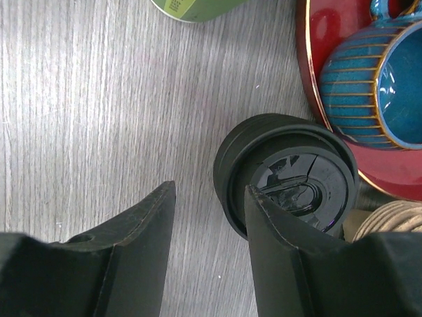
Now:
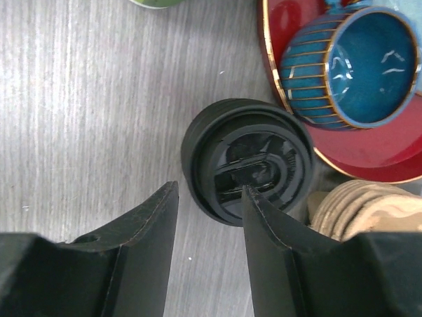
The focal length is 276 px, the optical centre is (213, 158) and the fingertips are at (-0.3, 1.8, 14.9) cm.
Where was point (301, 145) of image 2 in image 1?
[344, 167]
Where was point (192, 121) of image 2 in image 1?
[226, 137]
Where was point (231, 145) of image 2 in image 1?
[271, 167]
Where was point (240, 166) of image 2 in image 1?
[279, 189]
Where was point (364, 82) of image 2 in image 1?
[409, 96]
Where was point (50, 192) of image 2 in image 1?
[82, 208]
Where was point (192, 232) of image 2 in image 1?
[222, 250]
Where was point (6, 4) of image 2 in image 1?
[46, 22]
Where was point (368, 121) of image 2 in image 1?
[417, 142]
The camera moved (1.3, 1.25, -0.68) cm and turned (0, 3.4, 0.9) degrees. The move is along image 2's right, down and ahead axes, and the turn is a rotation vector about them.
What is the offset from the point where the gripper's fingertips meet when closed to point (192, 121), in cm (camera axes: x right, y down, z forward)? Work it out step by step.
Match in image 1: (226, 137)
Lens distortion: small
Without the rotation = (226, 137) rotated by (0, -3.4, -0.9) degrees = (209, 137)
Shift in x = 209 − 192 = 17 px
Pixels from centre = 209 − 213 = -4 px
Depth = (focal length × move right − pixels from centre × move ahead) / shift = (276 × 1.3 − (-4) × (-0.68)) / 17 = (358.8 − 2.72) / 17 = 356.08 / 17 = 20.9 cm
Right of the camera = (x − centre x) × depth / focal length = (192 − 213) × 20.9 / 276 = -1.6 cm
Down from the camera = (y − centre y) × depth / focal length = (121 − 158) × 20.9 / 276 = -2.8 cm
Offset = (right, down, depth) − fingertips = (-1.6, -2.8, 20.9) − (-0.3, 1.8, 14.9) = (-1.3, -4.6, 6.0) cm
Would the fingertips close on that exact spot? no
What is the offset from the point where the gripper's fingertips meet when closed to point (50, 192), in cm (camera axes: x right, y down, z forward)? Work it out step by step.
Match in image 1: (82, 208)
Lens distortion: small
Without the rotation = (82, 208) rotated by (0, -3.4, -0.9) degrees = (62, 212)
Shift in y = 212 − 192 = 20 px
Pixels from centre = 212 − 158 = 54 px
Depth = (focal length × move down − pixels from centre × move ahead) / shift = (276 × 1.25 − 54 × (-0.68)) / 20 = (345 − (-36.72)) / 20 = 381.72 / 20 = 19.1 cm
Right of the camera ≈ -11.5 cm
Down from the camera ≈ 2.4 cm
Offset = (right, down, depth) − fingertips = (-11.5, 2.4, 19.1) − (-0.3, 1.8, 14.9) = (-11.2, 0.6, 4.2) cm
Would the fingertips close on that exact spot? no
